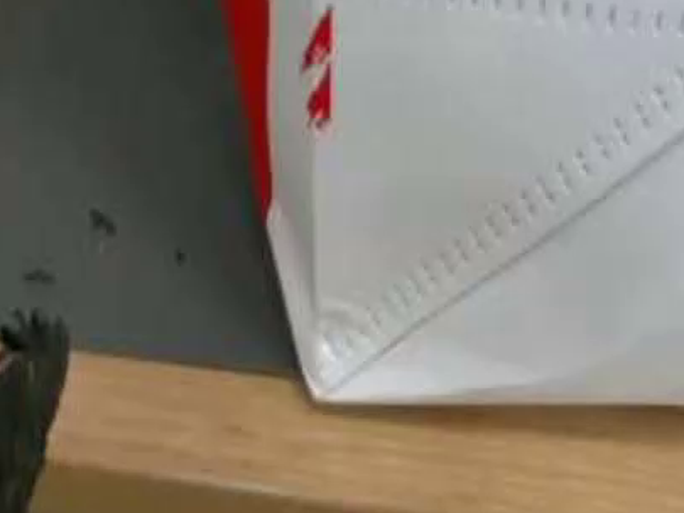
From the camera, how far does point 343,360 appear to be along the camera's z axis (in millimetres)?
238

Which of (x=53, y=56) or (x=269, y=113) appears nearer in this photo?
(x=269, y=113)

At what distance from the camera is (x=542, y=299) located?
21.8 cm

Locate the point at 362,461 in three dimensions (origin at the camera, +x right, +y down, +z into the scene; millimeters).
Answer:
(6, 46, 240)

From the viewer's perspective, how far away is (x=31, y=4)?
1.251ft

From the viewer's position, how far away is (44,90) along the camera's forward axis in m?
0.344

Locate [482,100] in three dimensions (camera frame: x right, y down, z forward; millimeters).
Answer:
(33, -27, 195)

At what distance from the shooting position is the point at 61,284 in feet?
0.920

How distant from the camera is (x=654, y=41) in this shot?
18.3 cm

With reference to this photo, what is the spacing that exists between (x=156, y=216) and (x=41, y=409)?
0.617ft

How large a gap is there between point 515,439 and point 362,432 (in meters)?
0.047

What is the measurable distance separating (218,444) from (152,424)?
0.022m

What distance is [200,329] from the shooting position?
27.0cm

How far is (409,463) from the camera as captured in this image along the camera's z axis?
0.789 feet

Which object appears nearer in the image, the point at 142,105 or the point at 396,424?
the point at 396,424

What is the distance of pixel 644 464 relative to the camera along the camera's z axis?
9.57 inches

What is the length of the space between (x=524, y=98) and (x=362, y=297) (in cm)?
6.2

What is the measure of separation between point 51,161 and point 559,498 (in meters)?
0.210

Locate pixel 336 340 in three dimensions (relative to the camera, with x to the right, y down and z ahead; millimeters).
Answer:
(-1, 19, 236)

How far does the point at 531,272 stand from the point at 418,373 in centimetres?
4.2
